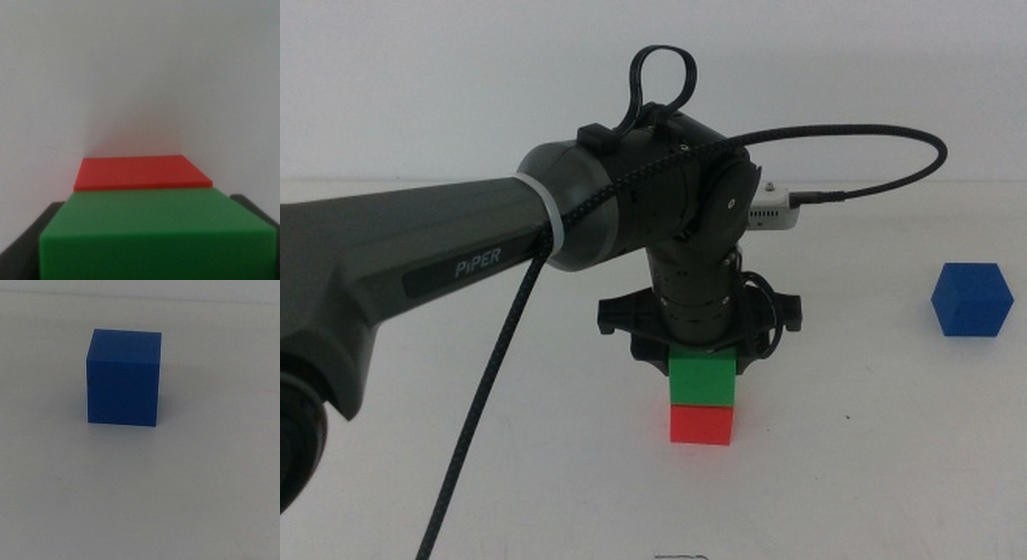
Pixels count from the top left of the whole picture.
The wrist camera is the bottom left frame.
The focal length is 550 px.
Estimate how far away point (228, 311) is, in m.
0.607
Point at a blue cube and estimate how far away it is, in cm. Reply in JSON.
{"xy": [126, 376], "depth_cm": 38.4}
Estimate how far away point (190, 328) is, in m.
0.568
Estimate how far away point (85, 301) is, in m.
0.614
